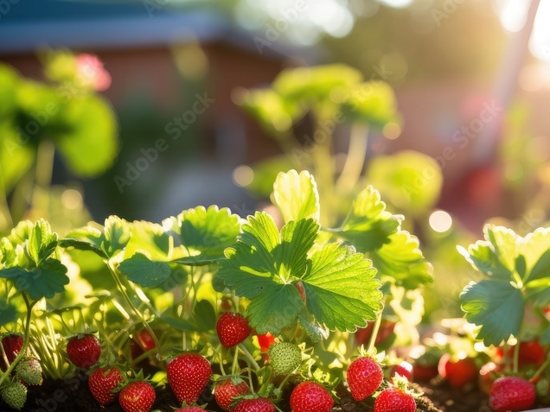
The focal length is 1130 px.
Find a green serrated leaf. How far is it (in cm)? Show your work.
Pixel: (342, 288)
Opposite edges: (324, 245), (359, 327)
Size in the image = sqrt((359 - 324)^2 + (327 - 245)^2) = 89 px
Real size: about 6.4 cm
Distance = focal length * real size / size in the image = 1130 * 6.4 / 89 = 81.3 cm
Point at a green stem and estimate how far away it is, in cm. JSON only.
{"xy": [18, 355], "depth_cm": 81.5}
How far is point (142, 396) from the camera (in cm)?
81.7
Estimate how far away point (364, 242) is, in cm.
89.8
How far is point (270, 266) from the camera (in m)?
0.801
